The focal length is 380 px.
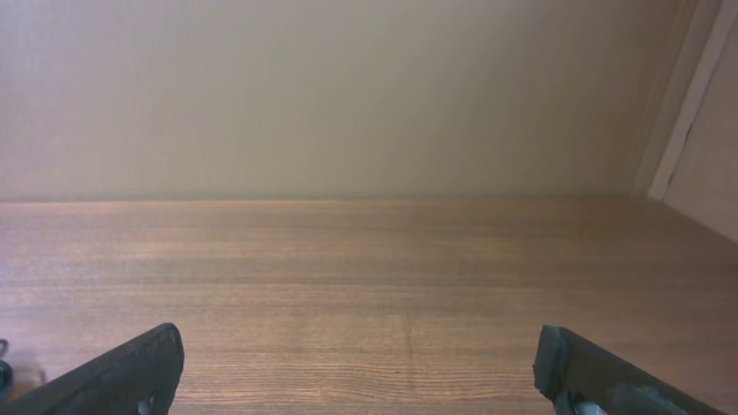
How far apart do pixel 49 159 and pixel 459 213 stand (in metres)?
0.663

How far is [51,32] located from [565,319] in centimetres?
75.2

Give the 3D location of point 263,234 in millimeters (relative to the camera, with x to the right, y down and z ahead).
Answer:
(-142, 39, 523)

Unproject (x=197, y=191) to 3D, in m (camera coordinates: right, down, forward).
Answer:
(-0.284, -0.025, 0.633)

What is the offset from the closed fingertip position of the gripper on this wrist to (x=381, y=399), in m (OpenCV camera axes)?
(0.013, 0.115, 0.194)

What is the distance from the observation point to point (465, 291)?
41.0 centimetres

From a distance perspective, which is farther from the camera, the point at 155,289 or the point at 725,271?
the point at 725,271

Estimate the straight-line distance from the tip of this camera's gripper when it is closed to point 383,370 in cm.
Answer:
24.3

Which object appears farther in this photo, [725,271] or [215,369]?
[725,271]

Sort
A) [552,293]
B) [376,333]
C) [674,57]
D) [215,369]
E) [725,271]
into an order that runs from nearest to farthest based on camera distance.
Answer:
[215,369], [376,333], [552,293], [725,271], [674,57]

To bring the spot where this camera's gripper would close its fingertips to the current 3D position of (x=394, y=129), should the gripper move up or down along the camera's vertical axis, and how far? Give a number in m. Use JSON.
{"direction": "up", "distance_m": 0.159}

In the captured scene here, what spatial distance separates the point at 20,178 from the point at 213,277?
44.7 cm

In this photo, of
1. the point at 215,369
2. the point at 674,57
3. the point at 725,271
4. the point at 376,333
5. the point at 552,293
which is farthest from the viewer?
the point at 674,57

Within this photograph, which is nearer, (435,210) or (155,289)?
(155,289)

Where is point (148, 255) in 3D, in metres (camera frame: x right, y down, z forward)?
(-0.275, 0.062, 0.471)

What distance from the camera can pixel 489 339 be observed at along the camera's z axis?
0.346 meters

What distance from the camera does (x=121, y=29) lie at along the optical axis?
52.7cm

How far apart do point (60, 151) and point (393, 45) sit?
1.814 ft

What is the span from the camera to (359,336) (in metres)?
0.350

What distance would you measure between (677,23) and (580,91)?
0.513 feet

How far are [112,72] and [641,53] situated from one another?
0.800 meters

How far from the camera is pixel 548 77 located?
0.579 m

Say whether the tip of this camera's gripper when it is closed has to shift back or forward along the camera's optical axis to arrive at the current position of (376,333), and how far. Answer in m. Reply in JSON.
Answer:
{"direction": "forward", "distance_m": 0.256}

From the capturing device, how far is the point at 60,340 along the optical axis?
34.0 cm

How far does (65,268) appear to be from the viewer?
44.4 cm

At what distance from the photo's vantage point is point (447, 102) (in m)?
0.588

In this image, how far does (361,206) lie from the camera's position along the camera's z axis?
604mm
